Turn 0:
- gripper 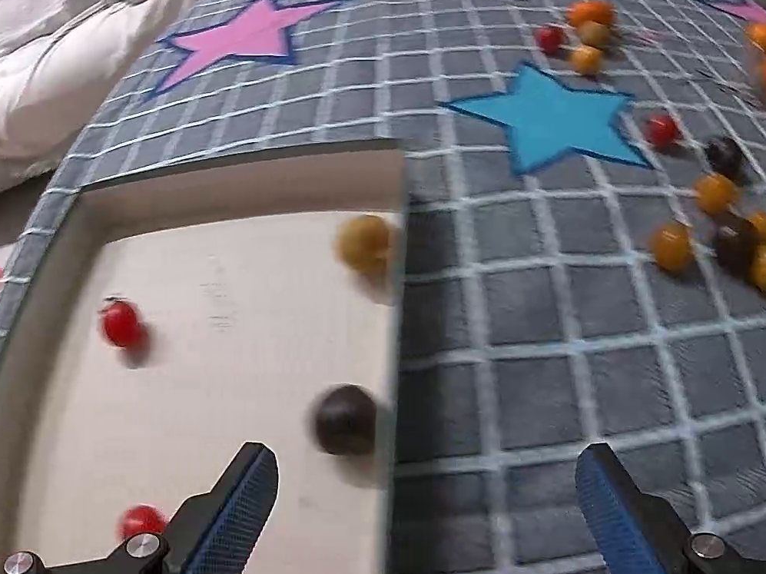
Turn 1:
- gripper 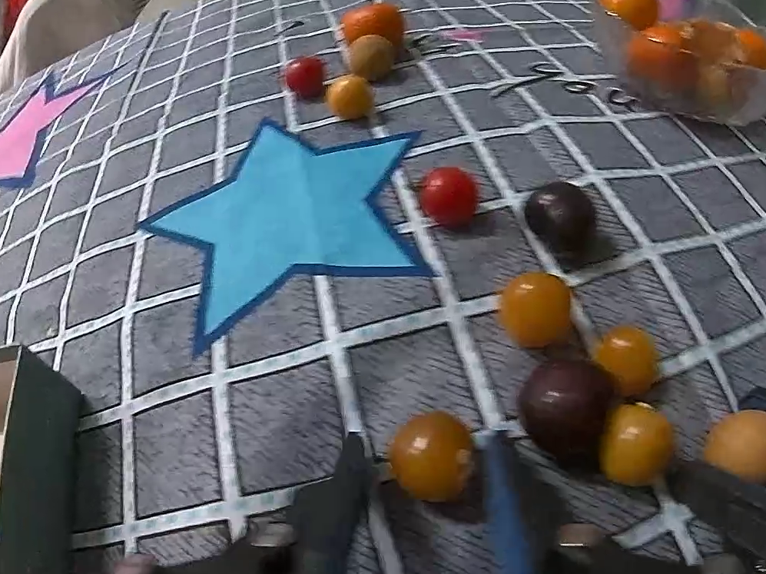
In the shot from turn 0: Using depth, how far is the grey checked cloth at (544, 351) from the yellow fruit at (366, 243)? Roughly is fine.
About 85 millimetres apart.
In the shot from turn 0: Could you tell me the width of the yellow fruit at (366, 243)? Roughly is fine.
About 23 millimetres across.
